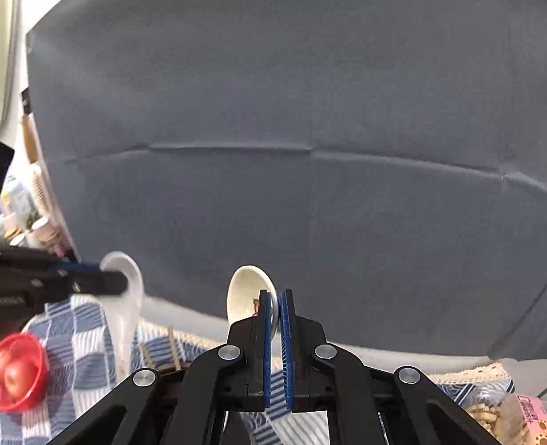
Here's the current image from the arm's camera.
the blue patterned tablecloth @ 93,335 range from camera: 41.3 centimeters
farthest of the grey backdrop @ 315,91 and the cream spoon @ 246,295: The grey backdrop
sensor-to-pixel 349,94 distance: 22.7 centimeters
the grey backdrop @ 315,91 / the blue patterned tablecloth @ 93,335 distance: 54.7 centimeters
